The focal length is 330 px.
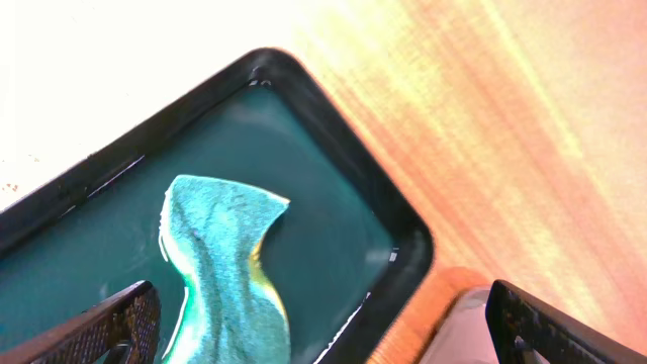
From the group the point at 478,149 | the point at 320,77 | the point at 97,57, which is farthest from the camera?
the point at 478,149

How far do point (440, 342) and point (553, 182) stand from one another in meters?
0.24

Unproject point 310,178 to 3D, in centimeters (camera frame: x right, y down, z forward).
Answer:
(-1.0, -0.3, 24.2)

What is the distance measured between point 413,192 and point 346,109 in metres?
0.09

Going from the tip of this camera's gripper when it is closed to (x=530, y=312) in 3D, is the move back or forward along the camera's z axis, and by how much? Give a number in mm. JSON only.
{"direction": "back", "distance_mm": 20}

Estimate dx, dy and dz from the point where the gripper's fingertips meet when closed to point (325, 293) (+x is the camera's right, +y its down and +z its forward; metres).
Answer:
(0.001, 0.045, 0.137)

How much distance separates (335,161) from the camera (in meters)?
0.25

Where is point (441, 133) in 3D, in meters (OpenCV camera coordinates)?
(0.111, -0.047, 0.311)

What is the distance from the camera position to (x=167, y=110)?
0.573 ft

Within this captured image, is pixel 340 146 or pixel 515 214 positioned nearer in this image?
pixel 340 146

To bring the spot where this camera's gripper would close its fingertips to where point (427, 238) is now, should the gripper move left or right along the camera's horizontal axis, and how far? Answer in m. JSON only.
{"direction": "right", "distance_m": 0.074}

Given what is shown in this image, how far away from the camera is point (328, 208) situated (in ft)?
0.80

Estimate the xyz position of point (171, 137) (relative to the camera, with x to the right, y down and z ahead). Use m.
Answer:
(-0.096, -0.029, 0.205)

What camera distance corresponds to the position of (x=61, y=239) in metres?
0.17

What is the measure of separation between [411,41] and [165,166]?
0.815 ft

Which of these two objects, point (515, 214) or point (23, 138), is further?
point (515, 214)

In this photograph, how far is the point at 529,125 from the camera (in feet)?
1.22

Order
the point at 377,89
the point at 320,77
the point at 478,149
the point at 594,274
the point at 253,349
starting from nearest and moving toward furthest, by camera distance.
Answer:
1. the point at 253,349
2. the point at 320,77
3. the point at 377,89
4. the point at 478,149
5. the point at 594,274

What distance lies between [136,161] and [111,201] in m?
0.03

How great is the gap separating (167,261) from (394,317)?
144 millimetres

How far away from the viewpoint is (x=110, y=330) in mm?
75

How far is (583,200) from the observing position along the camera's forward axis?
0.39m

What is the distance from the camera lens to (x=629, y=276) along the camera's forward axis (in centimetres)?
40.7

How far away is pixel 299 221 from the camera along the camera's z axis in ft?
0.77

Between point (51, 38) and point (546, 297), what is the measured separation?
464 mm

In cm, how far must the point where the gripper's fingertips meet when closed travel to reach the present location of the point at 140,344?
5.0

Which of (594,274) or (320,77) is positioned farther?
(594,274)
